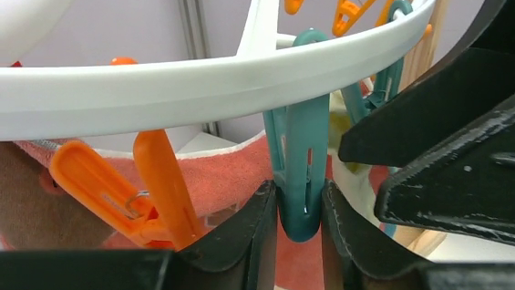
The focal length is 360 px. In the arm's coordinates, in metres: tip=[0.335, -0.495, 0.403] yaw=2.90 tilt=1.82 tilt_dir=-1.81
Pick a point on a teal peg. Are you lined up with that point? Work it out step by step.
Teal peg: at (301, 153)
Going straight down, the gripper lands at: (298, 189)
Gap right in the picture ≈ 0.001 m
Gap up in the picture ≈ -0.014 m (measured in the arm's xy plane; from this camera angle, the point appears above the landing spot)
Picture right, in the arm's axes = (cos(yaw), sin(yaw)) = (cos(2.90), sin(2.90)) = (-0.971, 0.239)
Picture up, in the arm's axes = (-sin(yaw), cos(yaw)) = (-0.239, -0.971)
Move = gap right × picture right + gap up × picture up = 0.001 × (-0.971, 0.239) + (-0.014) × (-0.239, -0.971) = (0.002, 0.014) m
New position = tip + move = (0.335, -0.495) + (0.002, 0.014) = (0.337, -0.481) m
Distance to move = √(0.002² + 0.014²) = 0.014 m
Lined up (within 0.02 m)? 0.014 < 0.02, so yes
